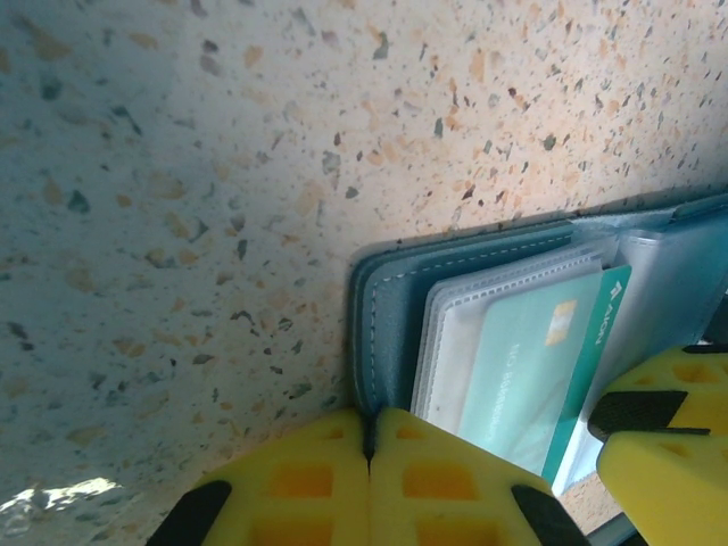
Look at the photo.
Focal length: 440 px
measured depth of the card holder at (386, 329): 8.1 centimeters
estimated depth of the credit card at (518, 364): 9.7 centimeters
the point at (507, 117) depth: 8.2 centimeters
the card holder at (386, 329) / the point at (507, 117) distance: 4.5 centimeters
greater camera distance (the point at (698, 311), the point at (311, 211)): the point at (698, 311)
viewer distance to the point at (462, 159): 8.0 centimeters
